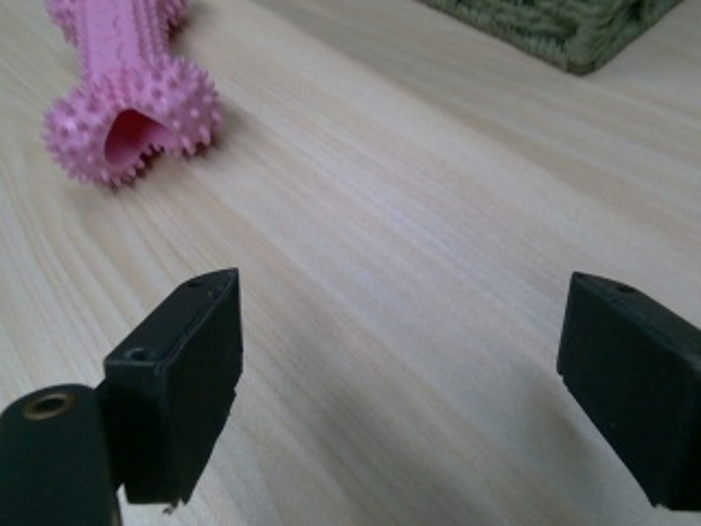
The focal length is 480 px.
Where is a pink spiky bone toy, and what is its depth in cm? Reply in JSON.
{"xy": [141, 108], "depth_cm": 15.1}
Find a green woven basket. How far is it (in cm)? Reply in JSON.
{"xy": [572, 31], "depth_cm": 15.4}
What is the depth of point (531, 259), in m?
0.131
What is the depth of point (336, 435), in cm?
11.6
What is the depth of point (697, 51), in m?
0.160
